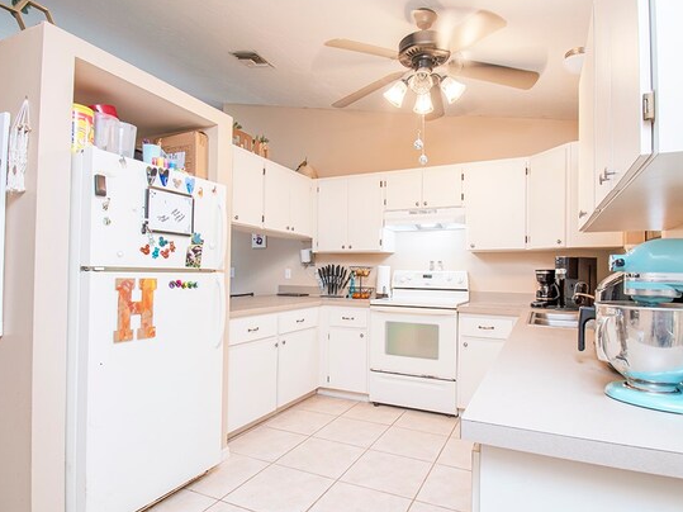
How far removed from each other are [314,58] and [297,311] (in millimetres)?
1919

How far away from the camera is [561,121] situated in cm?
326

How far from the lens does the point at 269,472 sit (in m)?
2.18

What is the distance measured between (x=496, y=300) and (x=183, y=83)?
3631 mm

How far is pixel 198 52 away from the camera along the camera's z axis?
10.6 feet

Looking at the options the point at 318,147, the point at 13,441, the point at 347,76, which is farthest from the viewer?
the point at 318,147

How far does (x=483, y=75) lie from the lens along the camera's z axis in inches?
85.7

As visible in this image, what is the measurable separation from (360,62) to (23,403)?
8.92 ft

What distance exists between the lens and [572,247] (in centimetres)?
295

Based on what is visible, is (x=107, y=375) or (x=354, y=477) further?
(x=354, y=477)

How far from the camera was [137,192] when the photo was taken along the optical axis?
173cm

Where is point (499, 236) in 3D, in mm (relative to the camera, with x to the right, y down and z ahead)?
(1294, -157, 3199)

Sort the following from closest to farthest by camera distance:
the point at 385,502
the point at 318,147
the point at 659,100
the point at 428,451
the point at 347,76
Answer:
the point at 659,100 → the point at 385,502 → the point at 428,451 → the point at 347,76 → the point at 318,147

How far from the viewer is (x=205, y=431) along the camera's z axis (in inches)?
81.5

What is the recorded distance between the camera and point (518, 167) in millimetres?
3151

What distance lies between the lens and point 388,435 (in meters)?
2.67

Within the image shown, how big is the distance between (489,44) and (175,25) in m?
2.14

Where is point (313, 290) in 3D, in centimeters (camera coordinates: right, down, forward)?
(-29, 37, 413)

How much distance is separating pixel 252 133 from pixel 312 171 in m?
1.00

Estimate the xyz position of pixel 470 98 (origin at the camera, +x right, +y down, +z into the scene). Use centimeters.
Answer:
(104, -126, 318)

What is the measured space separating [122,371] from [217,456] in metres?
0.82

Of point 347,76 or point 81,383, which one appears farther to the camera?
point 347,76

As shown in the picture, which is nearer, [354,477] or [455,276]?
[354,477]
